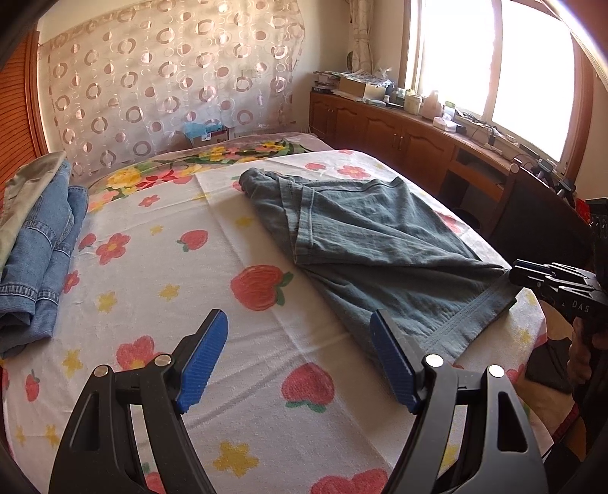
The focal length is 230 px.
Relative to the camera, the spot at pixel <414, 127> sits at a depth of 46.0 in.
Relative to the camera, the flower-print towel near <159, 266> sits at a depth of 8.3 in.
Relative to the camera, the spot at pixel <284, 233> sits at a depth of 9.0 in.
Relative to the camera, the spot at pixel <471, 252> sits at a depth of 9.2 in.
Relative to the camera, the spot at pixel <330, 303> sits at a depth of 7.3 in.
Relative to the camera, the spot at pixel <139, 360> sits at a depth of 5.5 in.
